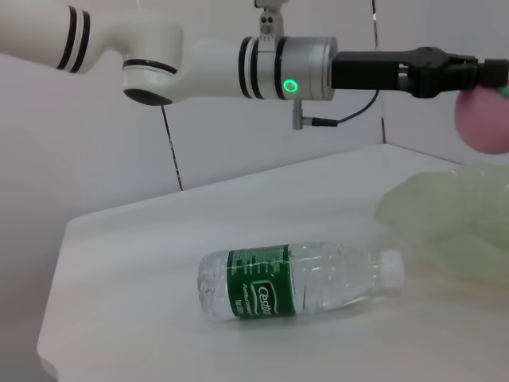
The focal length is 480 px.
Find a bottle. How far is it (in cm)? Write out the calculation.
Position in the image: (303, 278)
Opposite edges: (198, 286), (403, 271)
Span in the image = √((403 − 198)² + (286 − 271)²) = 206 px
True span ≈ 17.5 cm
Depth = focal length × true span ÷ span in the image = 480 × 17.5 ÷ 206 = 40.8 cm
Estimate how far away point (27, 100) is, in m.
0.753
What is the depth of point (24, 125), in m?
0.762
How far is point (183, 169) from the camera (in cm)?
85.6
